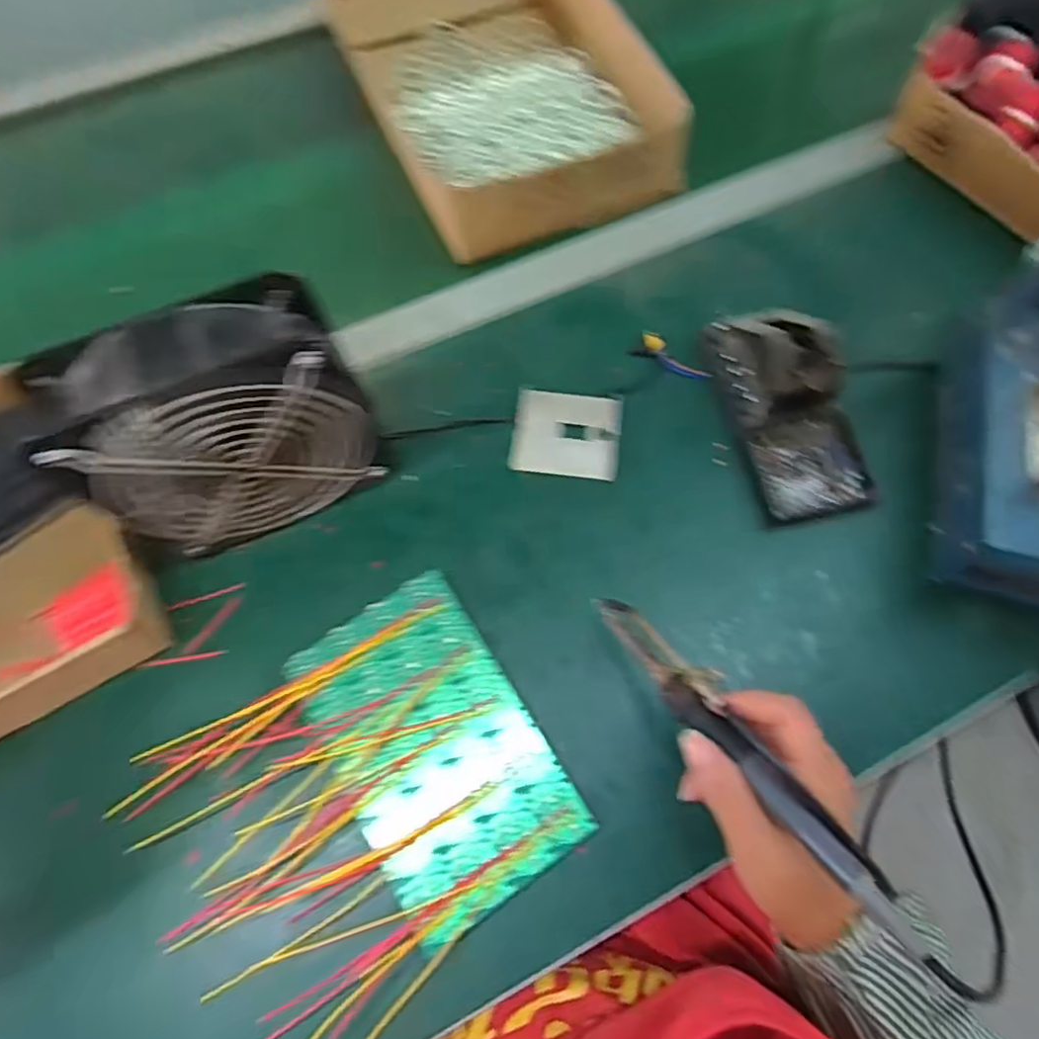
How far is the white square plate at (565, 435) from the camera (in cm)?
45.6
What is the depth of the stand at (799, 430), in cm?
43.1
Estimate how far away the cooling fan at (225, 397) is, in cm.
38.1
